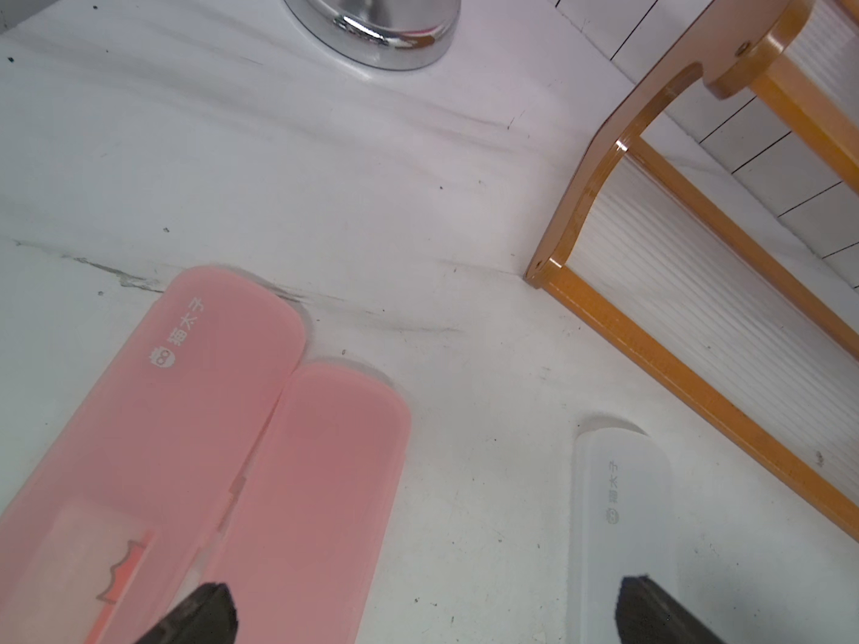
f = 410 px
**Question:** What's the horizontal offset of the labelled frosted case at column 622, row 476 from the tool tip in this view?
**Answer:** From here, 15.0 cm right.

**Question:** How far left/right must the TCP travel to sit in line with the pink case at column 68, row 582?
**Answer:** Around 14.2 cm left.

**Question:** What's the remaining forward stroke to the labelled frosted case at column 622, row 476?
**Answer:** Estimated 16.4 cm.

